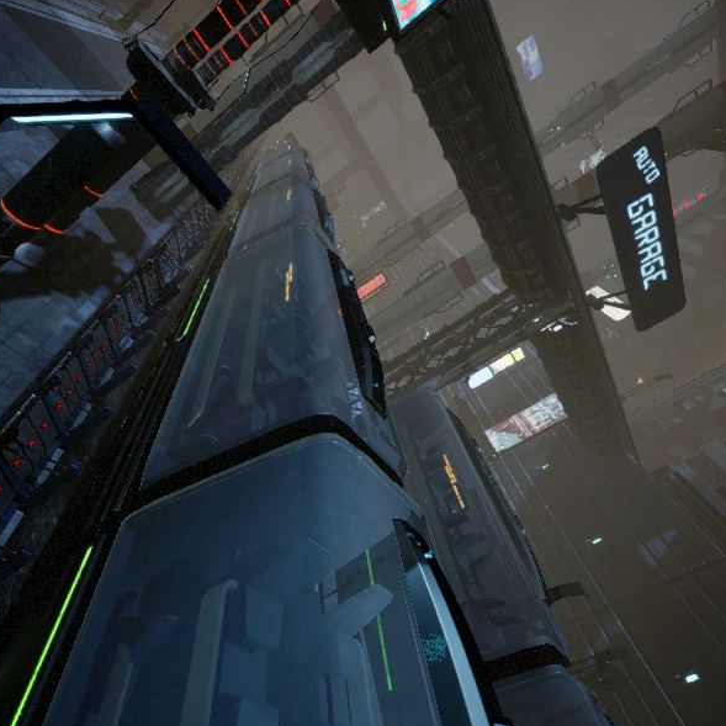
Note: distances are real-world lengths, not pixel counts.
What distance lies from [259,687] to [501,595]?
2493 centimetres

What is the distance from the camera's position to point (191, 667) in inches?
117

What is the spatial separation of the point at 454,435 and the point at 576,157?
2827 inches

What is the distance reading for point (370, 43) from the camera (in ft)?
23.2

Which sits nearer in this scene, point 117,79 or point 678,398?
point 117,79

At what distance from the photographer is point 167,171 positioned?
13271 mm

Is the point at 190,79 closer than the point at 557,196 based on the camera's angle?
Yes

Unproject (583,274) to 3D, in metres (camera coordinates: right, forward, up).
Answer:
(23.08, 41.77, 9.25)

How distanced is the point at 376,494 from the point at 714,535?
2512 centimetres

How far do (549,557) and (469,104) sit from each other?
24038mm

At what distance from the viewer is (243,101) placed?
1258cm

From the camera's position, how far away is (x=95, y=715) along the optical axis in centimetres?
387

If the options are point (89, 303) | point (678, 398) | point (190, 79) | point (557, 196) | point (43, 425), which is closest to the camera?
point (43, 425)

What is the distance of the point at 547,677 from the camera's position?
23.4 feet

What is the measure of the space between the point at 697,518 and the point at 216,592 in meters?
27.3

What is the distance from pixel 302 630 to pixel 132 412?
5.33 m

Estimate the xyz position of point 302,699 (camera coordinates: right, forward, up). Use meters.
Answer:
(-0.60, 3.86, -3.34)

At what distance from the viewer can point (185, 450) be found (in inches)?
251

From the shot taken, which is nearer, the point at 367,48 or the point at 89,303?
the point at 367,48

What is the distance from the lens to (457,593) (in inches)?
342

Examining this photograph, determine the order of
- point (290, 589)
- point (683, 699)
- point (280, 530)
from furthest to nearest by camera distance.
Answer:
1. point (683, 699)
2. point (280, 530)
3. point (290, 589)

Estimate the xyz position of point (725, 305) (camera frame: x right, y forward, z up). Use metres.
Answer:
(41.25, 45.63, 6.55)

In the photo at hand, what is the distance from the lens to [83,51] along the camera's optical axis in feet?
55.0
